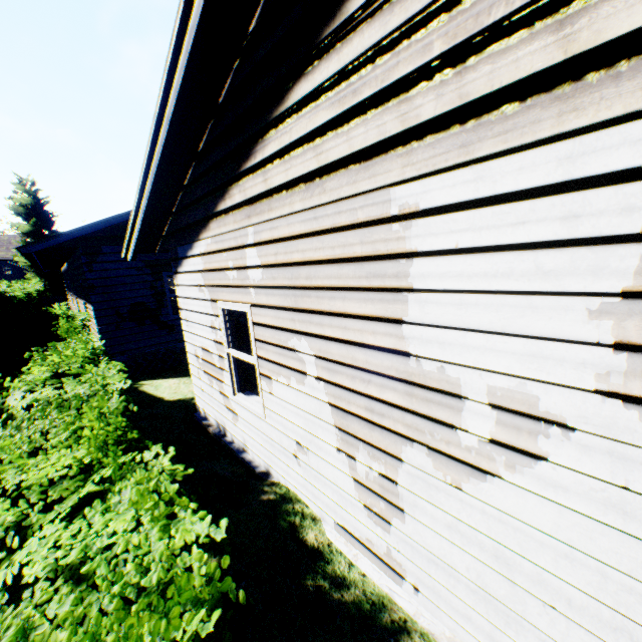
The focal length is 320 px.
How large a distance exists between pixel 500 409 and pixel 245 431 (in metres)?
4.07

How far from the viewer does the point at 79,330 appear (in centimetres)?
604

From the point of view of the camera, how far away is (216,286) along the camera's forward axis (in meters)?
4.84

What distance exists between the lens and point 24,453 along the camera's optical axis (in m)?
2.57

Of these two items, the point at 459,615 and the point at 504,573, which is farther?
the point at 459,615

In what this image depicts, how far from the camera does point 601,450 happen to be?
1.56 m

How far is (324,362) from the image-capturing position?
313 cm

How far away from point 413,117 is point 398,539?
326 centimetres

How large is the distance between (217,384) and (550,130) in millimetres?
5453

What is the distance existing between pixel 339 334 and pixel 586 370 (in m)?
1.74

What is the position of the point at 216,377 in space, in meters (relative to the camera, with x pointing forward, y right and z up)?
(5.62, -1.84, -0.99)

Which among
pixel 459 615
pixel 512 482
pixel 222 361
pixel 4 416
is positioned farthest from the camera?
pixel 222 361

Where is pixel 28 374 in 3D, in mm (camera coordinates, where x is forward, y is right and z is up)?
(4039, -3679, -675)

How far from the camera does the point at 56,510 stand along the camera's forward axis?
6.70ft

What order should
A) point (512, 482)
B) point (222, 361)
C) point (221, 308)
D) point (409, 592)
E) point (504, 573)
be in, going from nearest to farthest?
point (512, 482)
point (504, 573)
point (409, 592)
point (221, 308)
point (222, 361)

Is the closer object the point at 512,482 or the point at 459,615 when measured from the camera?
the point at 512,482

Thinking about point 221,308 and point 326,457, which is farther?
point 221,308

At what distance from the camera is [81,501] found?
2.59 metres

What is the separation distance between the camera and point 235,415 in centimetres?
527

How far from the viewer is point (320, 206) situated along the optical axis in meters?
2.75

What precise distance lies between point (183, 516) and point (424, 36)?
3.03m

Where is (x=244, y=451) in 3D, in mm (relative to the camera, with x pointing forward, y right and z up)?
(5242, -1253, -2138)

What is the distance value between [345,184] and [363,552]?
11.4 feet
